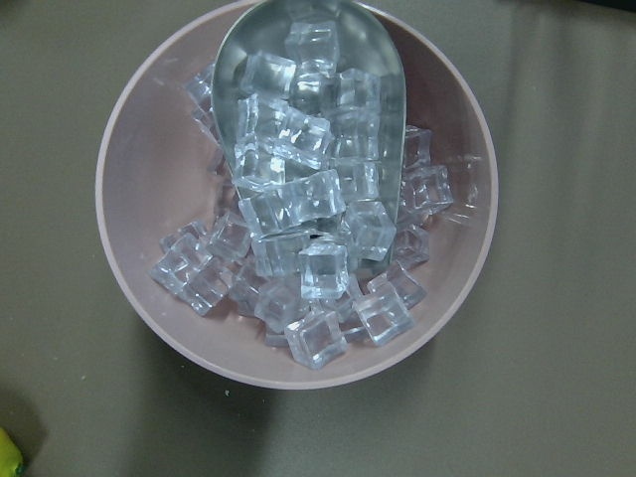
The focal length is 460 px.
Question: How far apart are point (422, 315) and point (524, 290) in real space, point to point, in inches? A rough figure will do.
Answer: 5 inches

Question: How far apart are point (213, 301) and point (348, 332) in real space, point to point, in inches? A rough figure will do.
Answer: 3 inches

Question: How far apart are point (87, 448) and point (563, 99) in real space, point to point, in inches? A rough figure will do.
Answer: 16 inches

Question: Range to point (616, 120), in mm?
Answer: 331 millimeters

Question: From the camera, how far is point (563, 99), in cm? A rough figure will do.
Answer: 33 centimeters

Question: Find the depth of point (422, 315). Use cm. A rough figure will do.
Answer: 25 centimeters

